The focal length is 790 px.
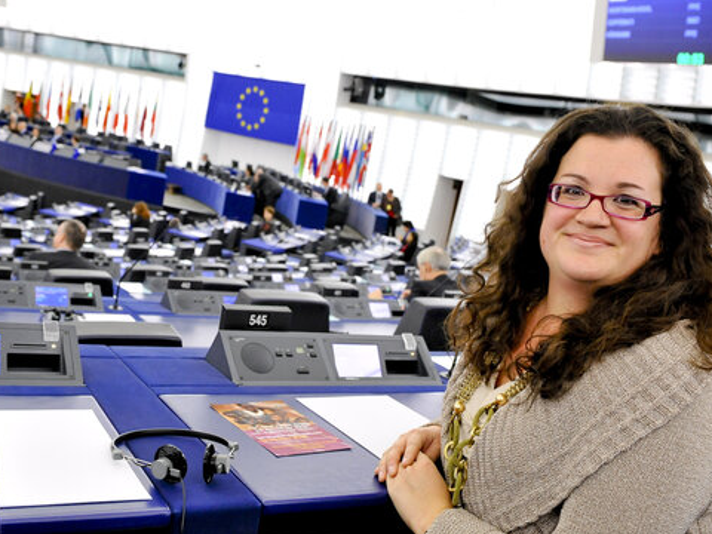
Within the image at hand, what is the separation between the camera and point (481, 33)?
1393 centimetres

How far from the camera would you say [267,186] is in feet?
47.3

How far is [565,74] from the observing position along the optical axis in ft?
41.6

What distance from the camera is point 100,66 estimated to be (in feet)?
67.4

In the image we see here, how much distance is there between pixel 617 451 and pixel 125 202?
44.0 ft

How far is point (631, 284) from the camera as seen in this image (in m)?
1.12

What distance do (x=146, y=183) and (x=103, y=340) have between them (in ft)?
40.2

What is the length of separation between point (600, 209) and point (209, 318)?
2561 mm

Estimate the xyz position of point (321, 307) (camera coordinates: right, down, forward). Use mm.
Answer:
(-99, 115, 2208)

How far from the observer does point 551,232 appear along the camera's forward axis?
1197 millimetres

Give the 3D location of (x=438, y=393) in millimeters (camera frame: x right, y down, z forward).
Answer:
(209, 325, 2032)

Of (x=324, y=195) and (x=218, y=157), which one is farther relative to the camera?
(x=218, y=157)

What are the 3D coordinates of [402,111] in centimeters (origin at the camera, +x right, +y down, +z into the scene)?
(92, -310, 1589)

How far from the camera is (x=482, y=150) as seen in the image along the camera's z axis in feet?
46.9

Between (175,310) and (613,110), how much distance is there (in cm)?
264

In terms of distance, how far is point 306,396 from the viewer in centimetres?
180

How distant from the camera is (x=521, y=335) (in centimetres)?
130

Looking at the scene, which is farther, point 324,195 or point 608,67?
point 324,195

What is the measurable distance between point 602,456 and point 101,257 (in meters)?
5.60

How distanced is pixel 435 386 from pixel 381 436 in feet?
1.67

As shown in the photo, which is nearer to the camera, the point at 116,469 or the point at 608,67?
the point at 116,469

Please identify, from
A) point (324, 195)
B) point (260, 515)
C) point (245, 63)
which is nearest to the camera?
point (260, 515)

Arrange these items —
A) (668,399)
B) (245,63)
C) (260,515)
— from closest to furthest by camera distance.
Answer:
(668,399), (260,515), (245,63)
